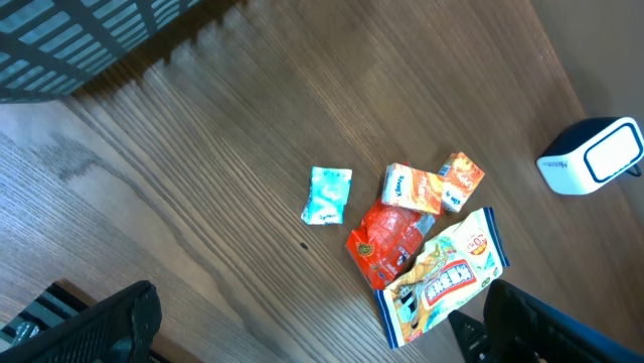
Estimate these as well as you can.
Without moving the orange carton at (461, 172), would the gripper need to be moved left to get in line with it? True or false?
False
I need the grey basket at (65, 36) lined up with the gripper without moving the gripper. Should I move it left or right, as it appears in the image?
Right
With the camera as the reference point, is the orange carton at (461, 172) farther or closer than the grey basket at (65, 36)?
Farther
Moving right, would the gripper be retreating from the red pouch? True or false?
False
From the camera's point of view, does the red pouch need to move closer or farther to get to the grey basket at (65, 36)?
Closer
